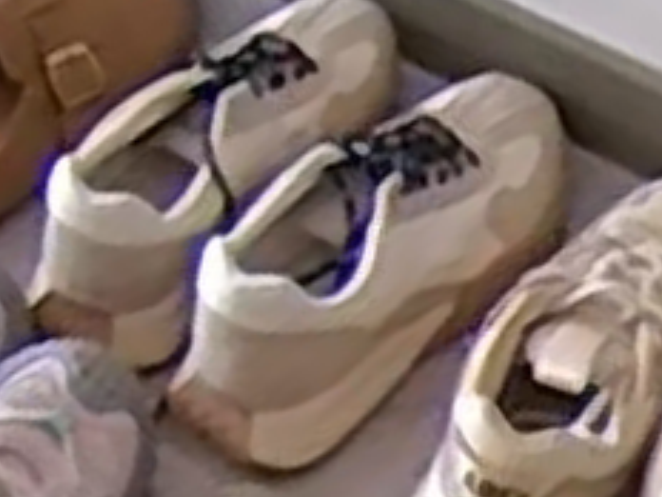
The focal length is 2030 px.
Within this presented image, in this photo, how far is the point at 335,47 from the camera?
3.468 ft

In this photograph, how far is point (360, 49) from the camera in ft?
3.491

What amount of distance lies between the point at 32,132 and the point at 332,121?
16.2 centimetres

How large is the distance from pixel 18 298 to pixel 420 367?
20.0 cm

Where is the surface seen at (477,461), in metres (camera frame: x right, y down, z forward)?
(0.061, 0.089, 0.866)

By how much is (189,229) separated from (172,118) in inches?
2.54

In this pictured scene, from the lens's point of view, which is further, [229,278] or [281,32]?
[281,32]

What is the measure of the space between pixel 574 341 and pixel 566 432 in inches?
1.85

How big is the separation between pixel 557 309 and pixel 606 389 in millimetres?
41

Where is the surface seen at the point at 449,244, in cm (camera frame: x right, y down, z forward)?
(5.7, -0.2, 99.2)

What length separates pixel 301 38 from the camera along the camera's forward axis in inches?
41.68

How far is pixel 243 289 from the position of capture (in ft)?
3.040

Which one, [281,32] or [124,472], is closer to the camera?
[124,472]

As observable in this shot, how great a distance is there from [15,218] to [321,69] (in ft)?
0.584

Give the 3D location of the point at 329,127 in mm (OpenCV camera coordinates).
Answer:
(-1, -62, 1035)

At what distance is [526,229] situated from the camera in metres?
1.021

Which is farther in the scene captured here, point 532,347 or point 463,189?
point 463,189

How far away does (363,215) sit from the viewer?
3.120 feet

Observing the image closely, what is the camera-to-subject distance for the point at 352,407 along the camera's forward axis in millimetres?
978

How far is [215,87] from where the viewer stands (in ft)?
3.305

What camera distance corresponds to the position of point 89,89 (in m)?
1.072
